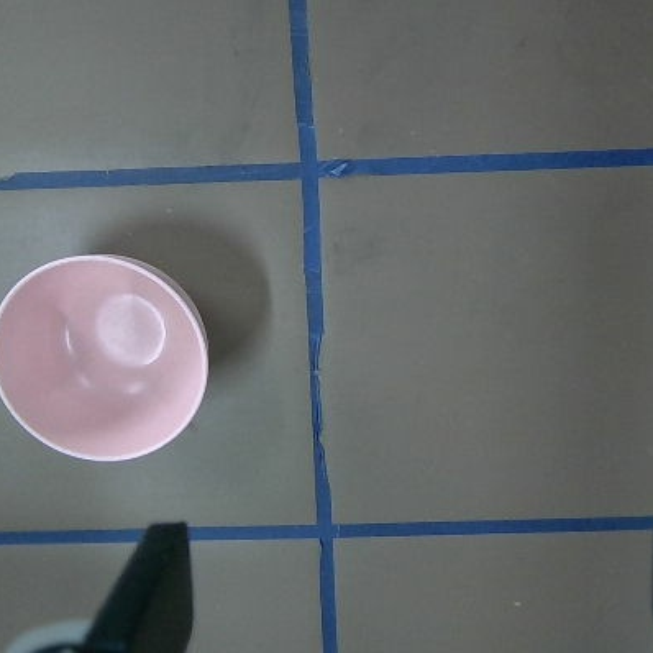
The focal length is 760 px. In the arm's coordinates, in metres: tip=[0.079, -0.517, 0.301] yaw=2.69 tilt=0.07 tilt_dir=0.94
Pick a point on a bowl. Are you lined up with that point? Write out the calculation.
Bowl: pixel (97, 337)
Where the gripper would land: (390, 273)
Error right in the image ≈ -0.179 m
Error up in the image ≈ -0.036 m
Image right, in the arm's axes = (cos(yaw), sin(yaw)) = (cos(2.69), sin(2.69)) = (-0.900, 0.436)
Image up, in the arm's axes = (-sin(yaw), cos(yaw)) = (-0.436, -0.900)
Move = error right × image right + error up × image up = -0.179 × (-0.900, 0.436) + (-0.036) × (-0.436, -0.900) = (0.177, -0.046) m
Target = tip + move = (0.079, -0.517) + (0.177, -0.046) = (0.256, -0.563) m
Distance to move = √(0.177² + (-0.046)²) = 0.183 m
Lined up (within 0.02 m)? 0.183 ≥ 0.02, so no
